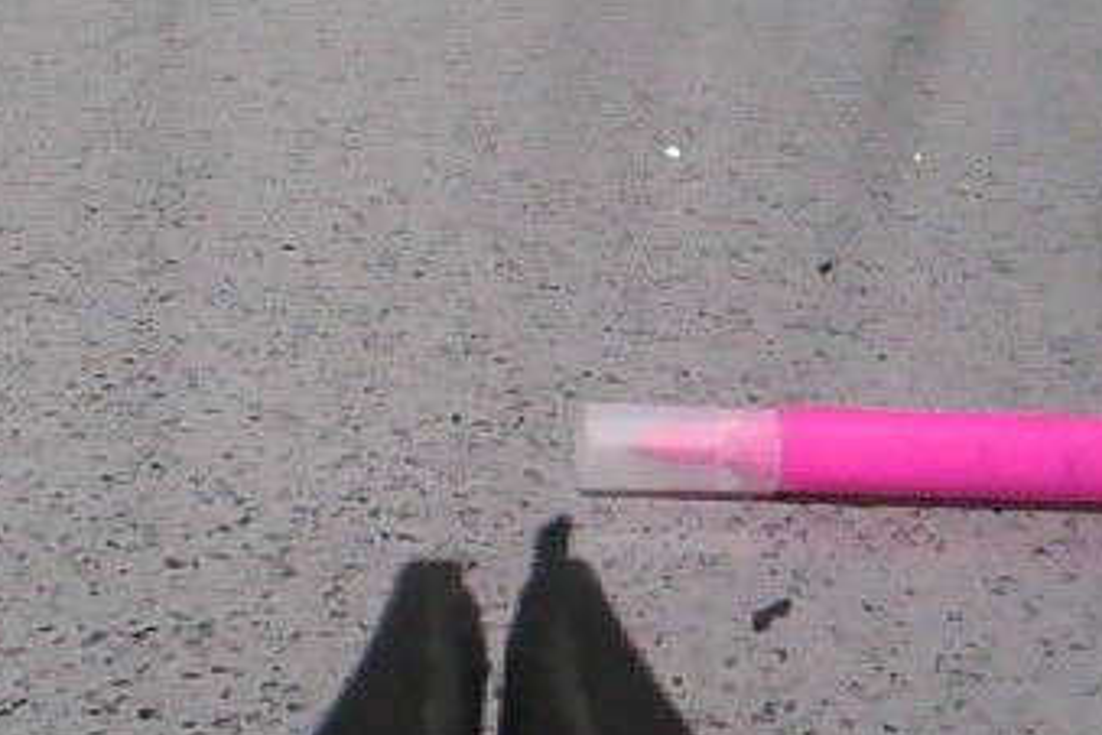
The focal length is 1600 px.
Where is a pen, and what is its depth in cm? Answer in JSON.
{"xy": [941, 460], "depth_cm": 28.7}
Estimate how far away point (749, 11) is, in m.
0.579
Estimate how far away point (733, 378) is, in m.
0.330
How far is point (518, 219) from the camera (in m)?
0.395
